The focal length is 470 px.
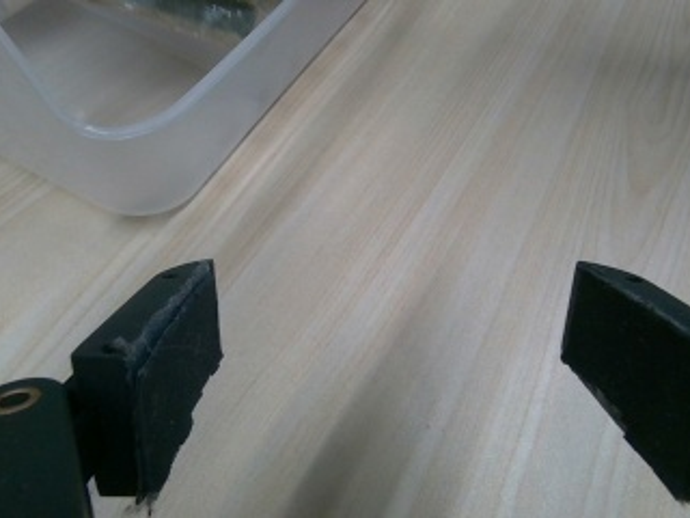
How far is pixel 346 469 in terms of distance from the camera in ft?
0.442

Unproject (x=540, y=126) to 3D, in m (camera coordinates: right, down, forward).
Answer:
(0.091, -0.062, 0.216)

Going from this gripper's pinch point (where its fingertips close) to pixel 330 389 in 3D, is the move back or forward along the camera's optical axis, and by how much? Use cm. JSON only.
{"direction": "forward", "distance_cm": 3.2}

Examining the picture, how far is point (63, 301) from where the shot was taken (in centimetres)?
14.9

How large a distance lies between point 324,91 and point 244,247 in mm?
87

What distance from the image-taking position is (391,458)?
0.138 meters

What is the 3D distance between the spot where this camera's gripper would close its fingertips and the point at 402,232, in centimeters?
6.7

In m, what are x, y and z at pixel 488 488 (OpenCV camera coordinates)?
(0.042, 0.068, 0.137)

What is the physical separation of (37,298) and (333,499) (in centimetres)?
11.0

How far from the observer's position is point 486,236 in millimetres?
181

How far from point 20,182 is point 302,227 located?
0.334 ft

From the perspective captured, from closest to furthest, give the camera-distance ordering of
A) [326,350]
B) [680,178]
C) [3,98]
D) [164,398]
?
[164,398], [3,98], [326,350], [680,178]

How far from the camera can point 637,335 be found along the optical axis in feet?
0.252

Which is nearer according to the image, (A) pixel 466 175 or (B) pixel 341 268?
(B) pixel 341 268

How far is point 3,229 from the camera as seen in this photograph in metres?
0.158

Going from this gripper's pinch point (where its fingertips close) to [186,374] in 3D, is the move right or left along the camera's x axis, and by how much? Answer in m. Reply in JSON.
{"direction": "left", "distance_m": 0.036}

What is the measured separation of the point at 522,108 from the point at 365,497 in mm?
183

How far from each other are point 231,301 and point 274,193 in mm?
47

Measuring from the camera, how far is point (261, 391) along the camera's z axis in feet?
0.469

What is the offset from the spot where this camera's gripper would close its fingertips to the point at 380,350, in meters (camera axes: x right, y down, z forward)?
(0.000, 0.022, 0.040)

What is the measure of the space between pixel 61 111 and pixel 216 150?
0.066 m

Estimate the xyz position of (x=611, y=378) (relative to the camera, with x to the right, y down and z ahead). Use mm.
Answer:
(48, 21, 83)

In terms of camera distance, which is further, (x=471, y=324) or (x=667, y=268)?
(x=667, y=268)

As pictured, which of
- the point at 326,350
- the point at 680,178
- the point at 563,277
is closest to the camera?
the point at 326,350

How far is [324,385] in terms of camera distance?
14.6 centimetres

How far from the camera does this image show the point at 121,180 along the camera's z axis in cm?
13.8
